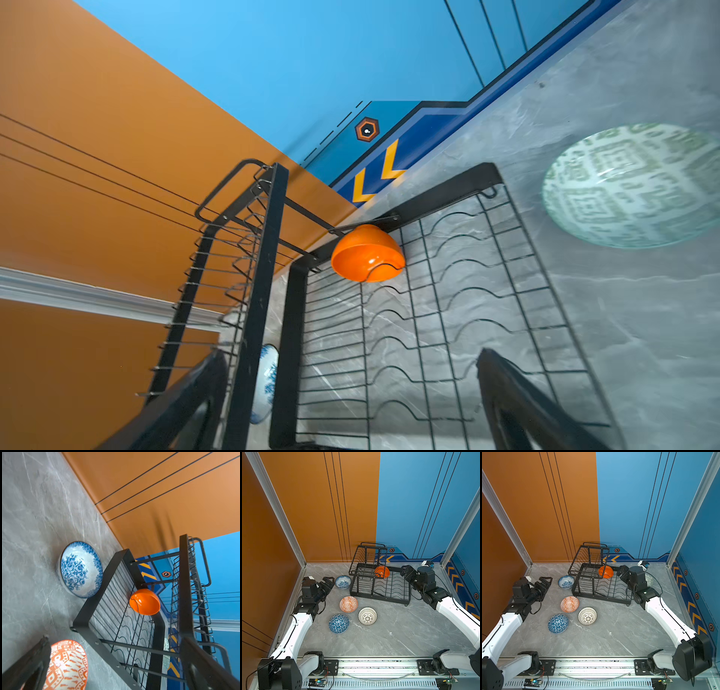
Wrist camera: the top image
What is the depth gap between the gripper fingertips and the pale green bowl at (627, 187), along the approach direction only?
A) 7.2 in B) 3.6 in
A)
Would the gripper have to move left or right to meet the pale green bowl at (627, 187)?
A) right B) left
A)
